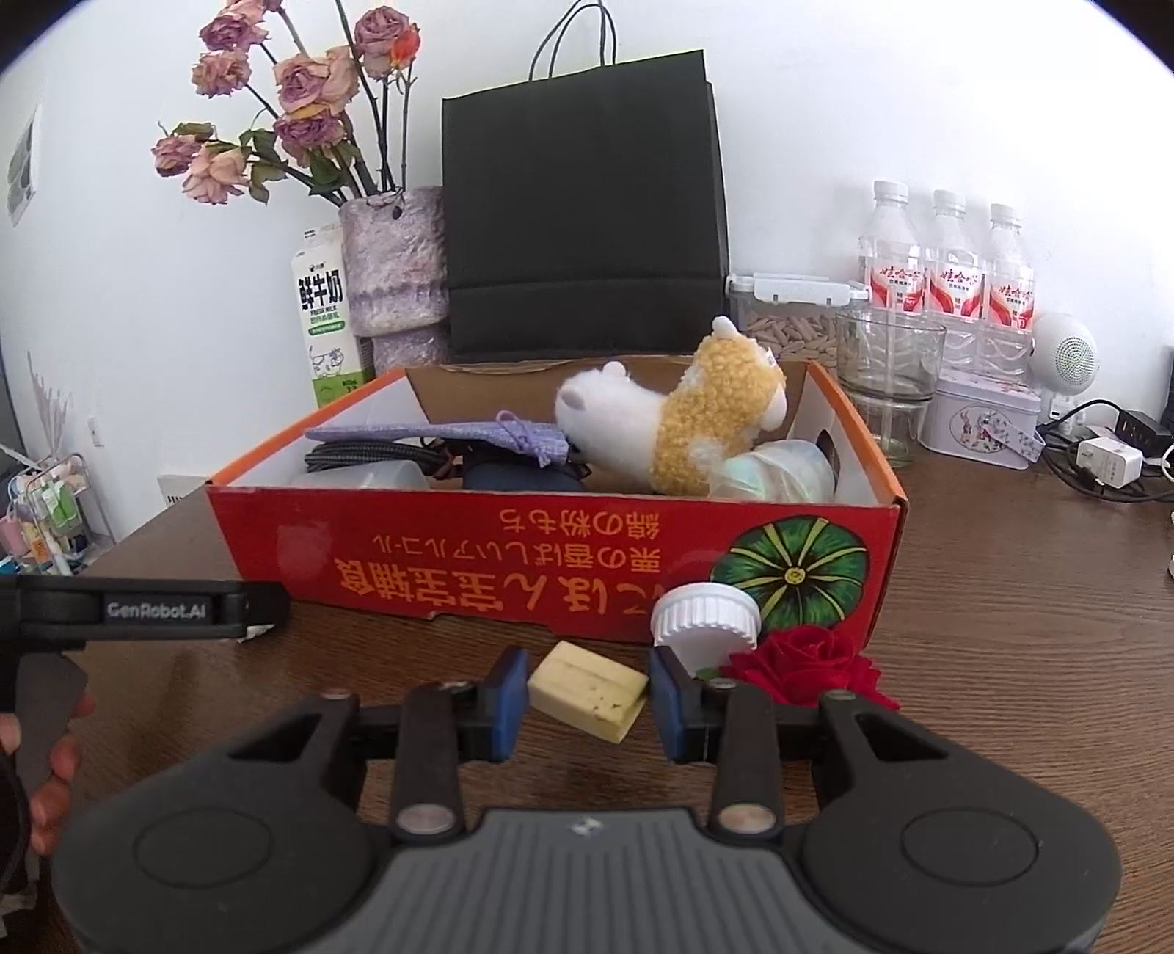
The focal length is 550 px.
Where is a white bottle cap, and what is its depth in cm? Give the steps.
Pixel: (703, 621)
Edges: (655, 642), (756, 606)
Size in the image = sqrt((756 - 655)**2 + (642 - 606)**2) = 107 px
Physical size ~ 3.8 cm
Distance = focal length * physical size / size in the image = 550 * 3.8 / 107 = 19.5 cm
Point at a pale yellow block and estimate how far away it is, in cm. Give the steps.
Pixel: (585, 690)
Edges: (572, 726), (601, 656)
Size in the image = sqrt((601 - 572)**2 + (726 - 656)**2) = 76 px
Physical size ~ 2.0 cm
Distance = focal length * physical size / size in the image = 550 * 2.0 / 76 = 14.5 cm
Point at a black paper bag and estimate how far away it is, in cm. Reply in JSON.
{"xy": [585, 194], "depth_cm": 39.4}
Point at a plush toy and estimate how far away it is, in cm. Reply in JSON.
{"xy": [666, 442], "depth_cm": 29.9}
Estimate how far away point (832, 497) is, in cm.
24.1
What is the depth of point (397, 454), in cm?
28.1
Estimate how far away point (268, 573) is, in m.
0.259
